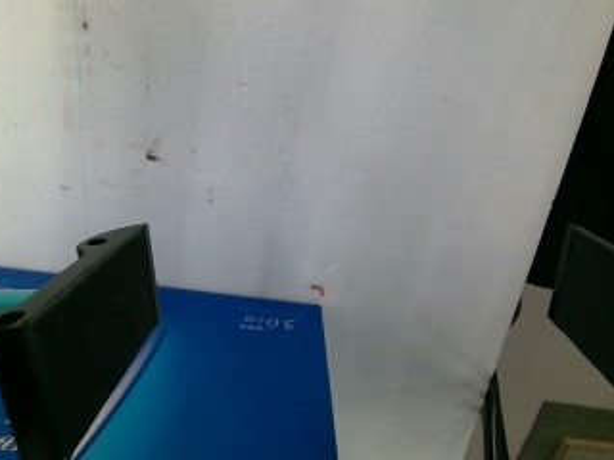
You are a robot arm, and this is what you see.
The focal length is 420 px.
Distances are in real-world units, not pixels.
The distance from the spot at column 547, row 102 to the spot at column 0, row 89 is 0.318 m.
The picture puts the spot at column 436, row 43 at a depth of 0.235 m.
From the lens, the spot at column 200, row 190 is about 0.260 m away.
